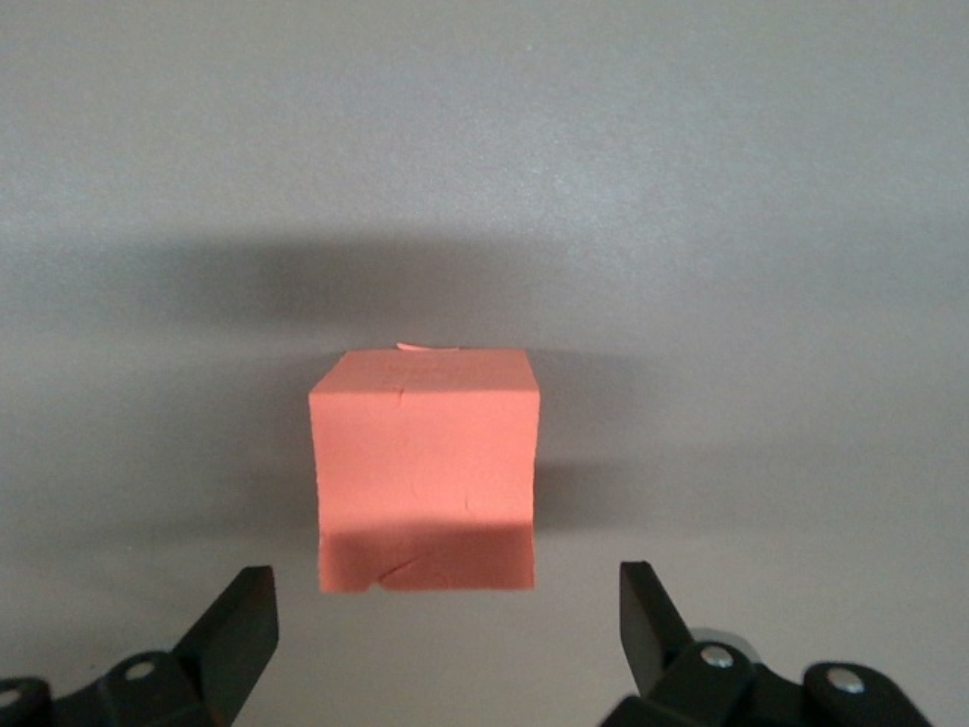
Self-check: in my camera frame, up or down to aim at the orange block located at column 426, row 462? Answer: Looks like up.
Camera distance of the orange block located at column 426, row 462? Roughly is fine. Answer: Roughly 6 inches.
